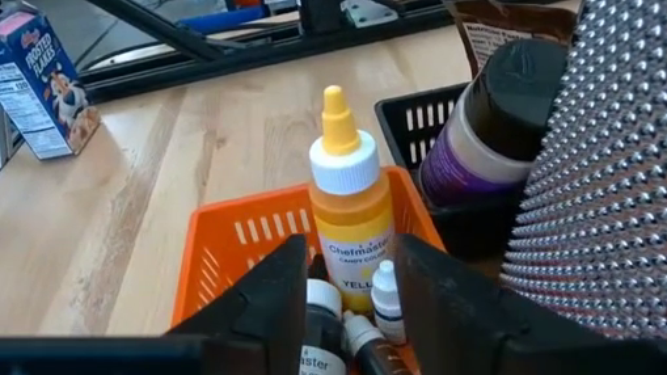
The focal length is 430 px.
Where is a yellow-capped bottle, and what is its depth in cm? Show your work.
Position in the image: (349, 188)
Edges: (312, 207), (389, 191)
Size in the image = √((389 - 312)² + (207 - 191)²) = 79 px
Actual size ≈ 3.3 cm
Depth = focal length × actual size / size in the image = 430 × 3.3 / 79 = 18.0 cm
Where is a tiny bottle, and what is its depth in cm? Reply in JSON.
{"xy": [383, 291], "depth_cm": 18.1}
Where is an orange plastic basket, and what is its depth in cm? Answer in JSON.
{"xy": [241, 227], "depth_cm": 22.7}
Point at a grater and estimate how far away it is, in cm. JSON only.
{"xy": [616, 253], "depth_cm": 10.4}
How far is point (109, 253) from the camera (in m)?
0.29
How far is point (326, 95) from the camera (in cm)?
16.1
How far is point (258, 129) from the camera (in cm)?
39.2
